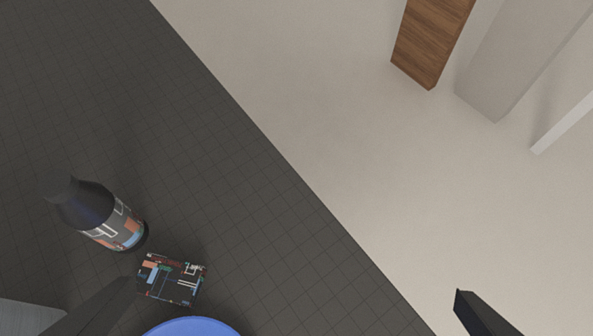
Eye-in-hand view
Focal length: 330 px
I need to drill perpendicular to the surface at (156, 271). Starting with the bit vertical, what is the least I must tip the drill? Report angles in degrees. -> 0 deg
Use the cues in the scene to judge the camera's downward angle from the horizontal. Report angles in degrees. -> 60 deg
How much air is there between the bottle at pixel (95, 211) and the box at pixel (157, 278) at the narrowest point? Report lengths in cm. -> 2.3 centimetres
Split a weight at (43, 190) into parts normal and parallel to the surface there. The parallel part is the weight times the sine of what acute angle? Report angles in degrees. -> 0 deg
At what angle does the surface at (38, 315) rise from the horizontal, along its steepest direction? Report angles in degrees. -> 90 deg
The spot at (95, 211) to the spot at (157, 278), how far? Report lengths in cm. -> 10.7 centimetres
